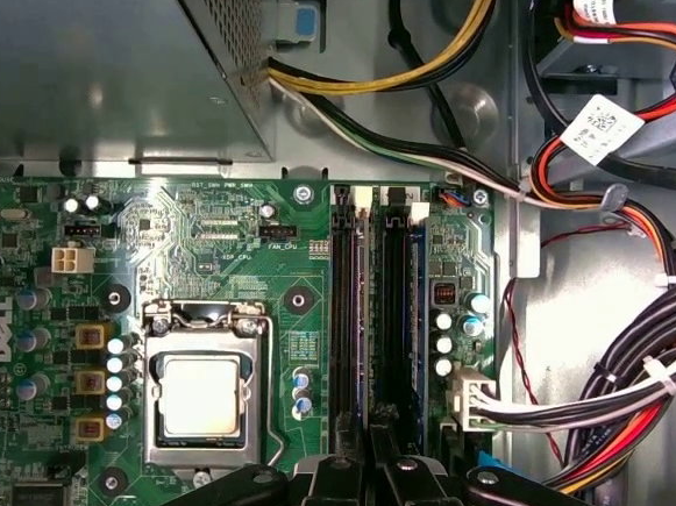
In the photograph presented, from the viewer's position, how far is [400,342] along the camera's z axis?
6.94 inches

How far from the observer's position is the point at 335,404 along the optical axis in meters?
0.178

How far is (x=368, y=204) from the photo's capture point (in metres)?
0.176

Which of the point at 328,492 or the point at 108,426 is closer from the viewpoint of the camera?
the point at 328,492

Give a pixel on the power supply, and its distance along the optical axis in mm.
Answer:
(93, 64), 100 mm

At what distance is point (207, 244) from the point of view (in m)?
0.188

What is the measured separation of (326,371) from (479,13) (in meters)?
0.137

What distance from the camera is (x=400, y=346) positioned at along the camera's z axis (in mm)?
176

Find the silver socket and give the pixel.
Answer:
(203, 394)

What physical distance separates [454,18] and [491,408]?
164 mm

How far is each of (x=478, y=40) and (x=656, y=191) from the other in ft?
0.423

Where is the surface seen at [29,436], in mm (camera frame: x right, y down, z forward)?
(-126, 75, 185)

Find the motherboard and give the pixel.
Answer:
(198, 237)

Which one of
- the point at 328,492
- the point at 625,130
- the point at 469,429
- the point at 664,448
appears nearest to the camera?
the point at 328,492

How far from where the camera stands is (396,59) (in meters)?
0.202

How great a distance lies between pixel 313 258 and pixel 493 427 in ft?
0.300

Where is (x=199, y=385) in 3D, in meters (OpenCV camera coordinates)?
(-0.055, 0.053, 0.181)

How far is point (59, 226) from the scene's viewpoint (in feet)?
0.614

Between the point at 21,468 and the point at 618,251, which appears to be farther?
the point at 618,251

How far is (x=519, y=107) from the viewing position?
19.8 cm
